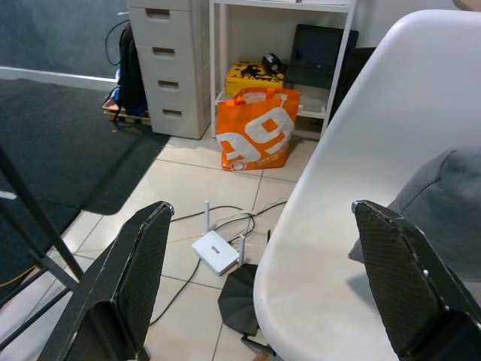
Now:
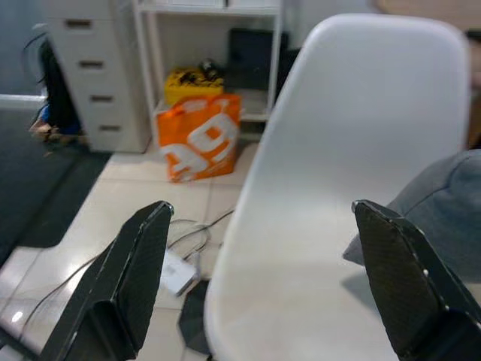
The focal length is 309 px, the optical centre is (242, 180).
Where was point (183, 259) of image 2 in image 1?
[228, 242]
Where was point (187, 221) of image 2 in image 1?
[234, 208]
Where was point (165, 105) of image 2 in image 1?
[226, 95]
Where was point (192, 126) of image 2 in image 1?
[249, 117]
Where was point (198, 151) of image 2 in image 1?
[253, 142]
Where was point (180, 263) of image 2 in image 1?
[225, 246]
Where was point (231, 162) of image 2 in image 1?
[283, 156]
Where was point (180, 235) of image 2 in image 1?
[227, 219]
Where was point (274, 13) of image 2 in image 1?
[345, 11]
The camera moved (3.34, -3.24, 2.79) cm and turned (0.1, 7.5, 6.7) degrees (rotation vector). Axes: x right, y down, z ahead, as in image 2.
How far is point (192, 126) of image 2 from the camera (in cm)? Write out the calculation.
In image 1: (249, 117)
Lens distortion: small
With the camera's turn undone = (249, 117) rotated by (-0.1, -7.5, -6.7) degrees = (201, 119)
Shift in x = 201 − 192 = 9 px, too small to triangulate
Depth by eye ≈ 114.2 cm
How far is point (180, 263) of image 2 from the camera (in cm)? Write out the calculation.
In image 1: (225, 246)
Lens distortion: small
With the camera's turn undone = (225, 246) rotated by (-0.1, -7.5, -6.7) degrees = (192, 251)
Shift in x = 192 − 180 = 12 px
Pixels from centre = 192 − 242 = -50 px
Depth = (focal length × move right − pixels from centre × move ahead) / shift = (309 × 3.34 − (-50) × 2.79) / 12 = (1032.06 − (-139.5)) / 12 = 1171.56 / 12 = 97.6 cm
